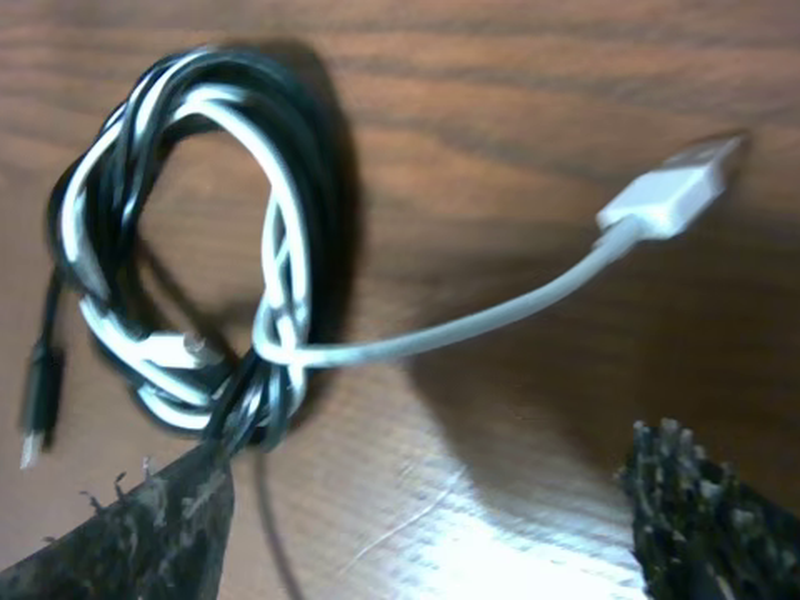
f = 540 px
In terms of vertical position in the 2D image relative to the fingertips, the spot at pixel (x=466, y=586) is further down.
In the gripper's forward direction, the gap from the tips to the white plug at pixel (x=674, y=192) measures 0.7 inches.
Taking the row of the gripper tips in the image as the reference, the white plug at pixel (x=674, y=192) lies above it.
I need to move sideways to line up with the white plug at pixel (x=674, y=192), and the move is 1.7 inches to the right.
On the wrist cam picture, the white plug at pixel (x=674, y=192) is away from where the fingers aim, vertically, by 2.0 inches up.
